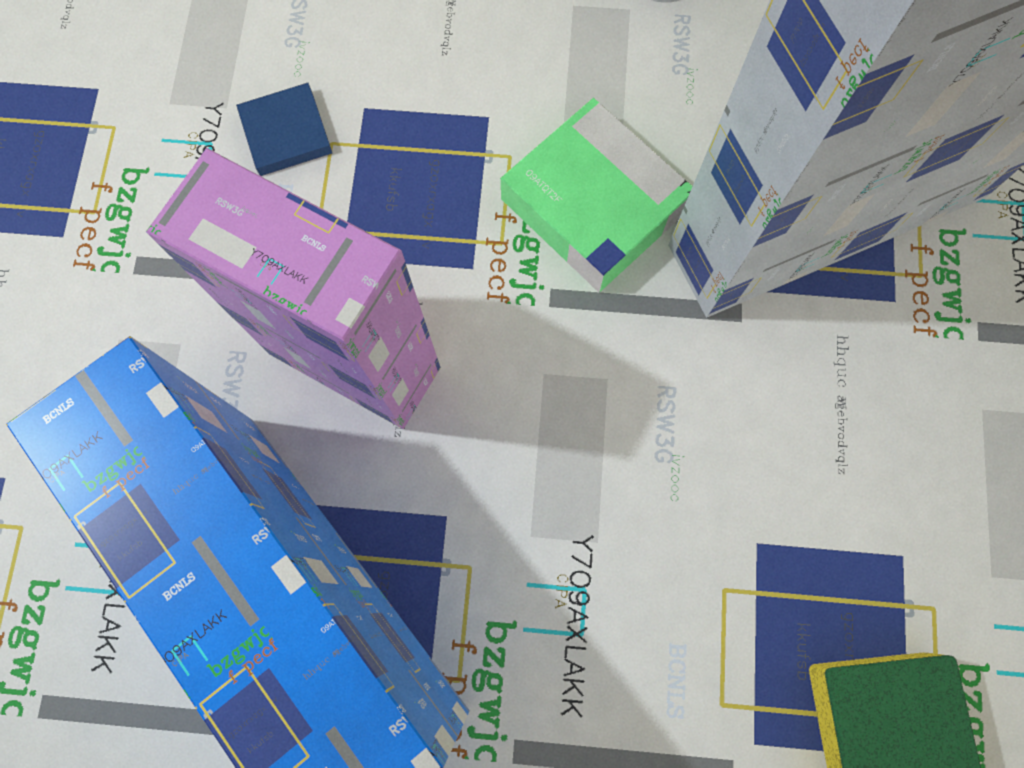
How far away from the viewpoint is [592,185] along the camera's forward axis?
48.6 cm

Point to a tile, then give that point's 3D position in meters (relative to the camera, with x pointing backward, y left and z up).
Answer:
(284,129), at (-0.518, 0.140, 0.157)

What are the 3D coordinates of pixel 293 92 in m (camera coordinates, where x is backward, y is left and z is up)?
(-0.525, 0.137, 0.182)

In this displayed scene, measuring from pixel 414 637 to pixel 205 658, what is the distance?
0.539 ft

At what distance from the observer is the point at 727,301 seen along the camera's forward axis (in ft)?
1.569

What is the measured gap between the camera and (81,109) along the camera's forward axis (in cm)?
53.4

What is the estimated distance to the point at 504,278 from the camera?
1.648 ft

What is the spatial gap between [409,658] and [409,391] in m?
0.137

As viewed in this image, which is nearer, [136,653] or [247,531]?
[247,531]

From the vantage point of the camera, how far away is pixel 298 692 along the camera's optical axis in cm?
29.5

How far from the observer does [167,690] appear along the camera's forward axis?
0.445m

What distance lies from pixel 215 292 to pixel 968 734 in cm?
41.5

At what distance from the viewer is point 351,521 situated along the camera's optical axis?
46.7 cm

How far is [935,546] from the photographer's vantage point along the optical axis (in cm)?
46.0

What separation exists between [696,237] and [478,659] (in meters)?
0.256

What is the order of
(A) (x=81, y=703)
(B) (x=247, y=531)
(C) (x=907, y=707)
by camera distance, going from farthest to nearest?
(A) (x=81, y=703), (C) (x=907, y=707), (B) (x=247, y=531)

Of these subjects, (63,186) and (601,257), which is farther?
(63,186)

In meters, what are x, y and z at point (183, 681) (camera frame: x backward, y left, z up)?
(-0.296, 0.116, -0.105)
